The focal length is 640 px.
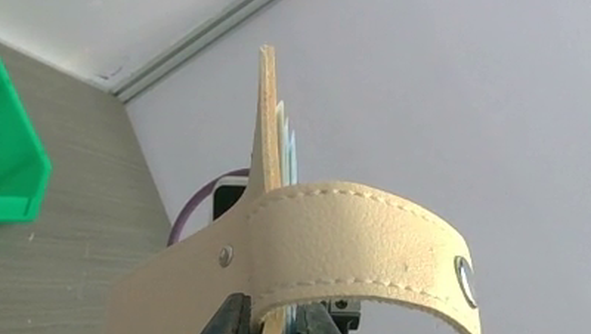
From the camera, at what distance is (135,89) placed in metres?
1.120

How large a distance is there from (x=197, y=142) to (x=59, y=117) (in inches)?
9.34

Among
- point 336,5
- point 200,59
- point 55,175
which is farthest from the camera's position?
point 200,59

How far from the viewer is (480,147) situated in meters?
0.901

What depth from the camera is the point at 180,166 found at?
3.516 feet

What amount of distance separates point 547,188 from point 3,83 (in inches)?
26.82

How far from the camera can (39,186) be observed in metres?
0.677

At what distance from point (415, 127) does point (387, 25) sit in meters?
0.167

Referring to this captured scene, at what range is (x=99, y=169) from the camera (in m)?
0.932

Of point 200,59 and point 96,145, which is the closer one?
point 96,145

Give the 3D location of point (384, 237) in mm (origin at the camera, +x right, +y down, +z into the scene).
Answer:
(16, 13, 113)

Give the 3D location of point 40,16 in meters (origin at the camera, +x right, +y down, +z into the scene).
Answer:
(-0.358, -0.209, 0.910)

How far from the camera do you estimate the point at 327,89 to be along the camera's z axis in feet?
3.299

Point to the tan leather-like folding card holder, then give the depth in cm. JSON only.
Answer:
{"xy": [349, 254], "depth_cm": 11.2}

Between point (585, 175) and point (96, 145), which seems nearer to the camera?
point (585, 175)

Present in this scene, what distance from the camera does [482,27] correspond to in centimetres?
93.8

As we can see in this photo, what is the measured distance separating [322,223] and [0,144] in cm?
66.4

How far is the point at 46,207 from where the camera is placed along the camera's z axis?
76.9cm
